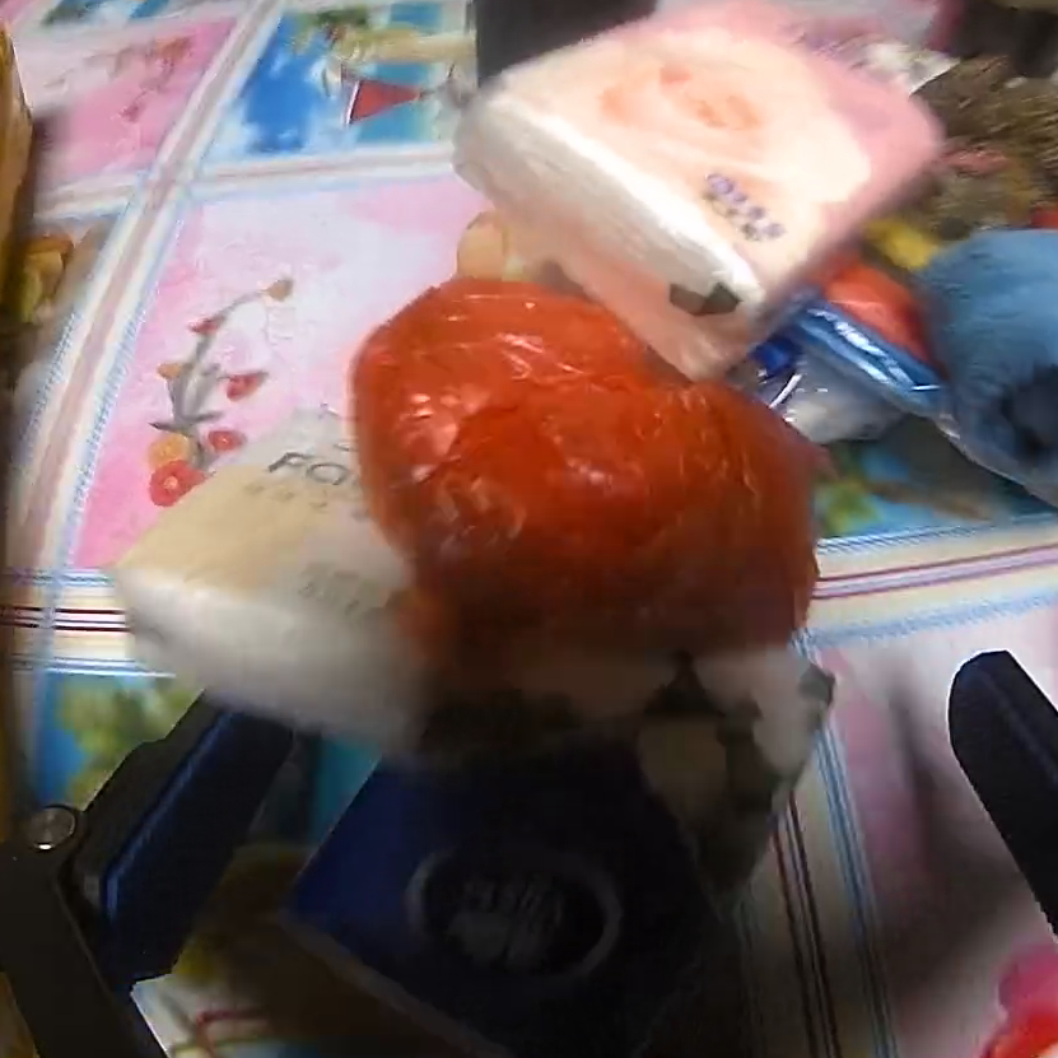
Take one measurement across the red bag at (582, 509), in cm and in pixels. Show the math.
Physical span ≈ 4.6 cm
Edges: (579, 641), (589, 301)
Apparent span = √((589 - 579)² + (641 - 301)²) = 340 px
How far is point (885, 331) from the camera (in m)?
0.134
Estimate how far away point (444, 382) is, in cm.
9.4
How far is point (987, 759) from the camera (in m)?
0.094
